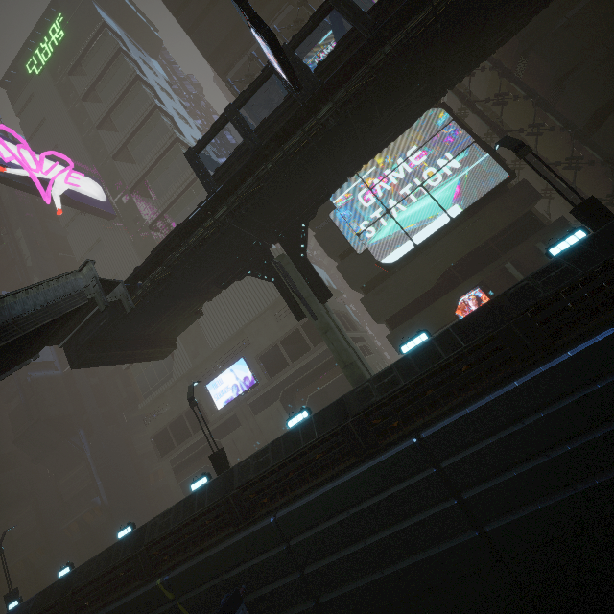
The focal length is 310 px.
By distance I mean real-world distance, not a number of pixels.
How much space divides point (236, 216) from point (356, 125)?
6.56 metres

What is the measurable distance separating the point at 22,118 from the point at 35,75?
6.79 m

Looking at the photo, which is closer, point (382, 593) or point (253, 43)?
point (382, 593)

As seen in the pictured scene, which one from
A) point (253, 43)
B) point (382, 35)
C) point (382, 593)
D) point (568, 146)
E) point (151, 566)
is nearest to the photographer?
point (382, 593)

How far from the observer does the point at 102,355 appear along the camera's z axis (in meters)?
16.5

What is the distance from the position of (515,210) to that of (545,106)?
667 centimetres

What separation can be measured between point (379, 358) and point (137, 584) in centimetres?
2613

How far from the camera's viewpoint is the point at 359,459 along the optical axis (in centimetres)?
1045

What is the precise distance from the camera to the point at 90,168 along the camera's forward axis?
40.5 metres

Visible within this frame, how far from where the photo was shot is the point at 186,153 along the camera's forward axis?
14.6 m

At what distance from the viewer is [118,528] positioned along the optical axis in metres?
33.9

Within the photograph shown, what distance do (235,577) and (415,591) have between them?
649 cm

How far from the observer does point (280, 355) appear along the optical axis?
28.3 metres

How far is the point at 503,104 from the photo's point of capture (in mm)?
19281

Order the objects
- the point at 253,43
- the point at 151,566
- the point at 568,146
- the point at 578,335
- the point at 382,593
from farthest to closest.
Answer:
the point at 253,43, the point at 568,146, the point at 151,566, the point at 382,593, the point at 578,335

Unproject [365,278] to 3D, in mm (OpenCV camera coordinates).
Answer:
(4035, -1968, 21344)

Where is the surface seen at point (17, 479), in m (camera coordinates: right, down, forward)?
(-36.72, 21.86, 38.97)

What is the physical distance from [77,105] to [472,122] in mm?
50959

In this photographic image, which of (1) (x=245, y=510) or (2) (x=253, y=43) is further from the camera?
(2) (x=253, y=43)

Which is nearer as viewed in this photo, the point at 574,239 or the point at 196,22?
the point at 574,239

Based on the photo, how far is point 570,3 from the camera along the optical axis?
1831cm

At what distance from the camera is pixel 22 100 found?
48.0 meters

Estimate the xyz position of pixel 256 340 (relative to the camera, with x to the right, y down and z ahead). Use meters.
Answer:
(-4.78, 3.14, 29.14)
